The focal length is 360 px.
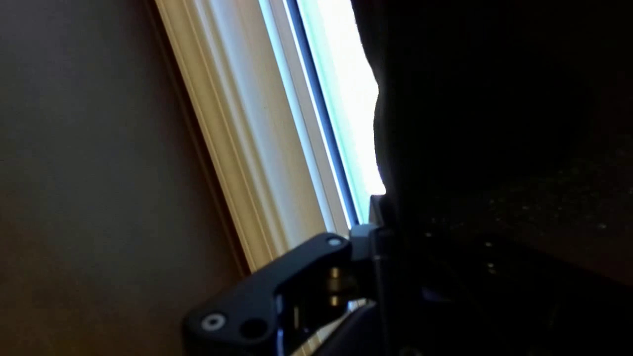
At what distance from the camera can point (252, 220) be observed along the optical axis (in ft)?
1.340

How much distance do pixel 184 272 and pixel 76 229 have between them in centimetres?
11.6

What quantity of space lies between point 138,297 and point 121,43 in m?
0.260

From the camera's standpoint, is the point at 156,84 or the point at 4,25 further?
the point at 156,84

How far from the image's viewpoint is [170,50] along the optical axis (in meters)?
0.406

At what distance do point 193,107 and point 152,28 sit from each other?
0.314ft

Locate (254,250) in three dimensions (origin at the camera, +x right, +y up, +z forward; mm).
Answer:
(-74, -82, 419)

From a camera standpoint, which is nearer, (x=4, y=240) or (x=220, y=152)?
(x=4, y=240)

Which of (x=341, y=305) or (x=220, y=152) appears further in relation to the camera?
(x=220, y=152)

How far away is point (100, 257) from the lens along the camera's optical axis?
0.335 m

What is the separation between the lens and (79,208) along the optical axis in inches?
12.88

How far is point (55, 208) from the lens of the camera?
1.026 ft

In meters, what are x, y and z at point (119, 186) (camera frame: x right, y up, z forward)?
(-0.196, -0.006, 0.357)

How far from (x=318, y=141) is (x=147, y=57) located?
0.208 metres

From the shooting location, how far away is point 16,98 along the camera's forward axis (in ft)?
0.996

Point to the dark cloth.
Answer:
(470, 99)

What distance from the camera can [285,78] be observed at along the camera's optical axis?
372 mm

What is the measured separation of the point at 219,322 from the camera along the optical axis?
86 millimetres
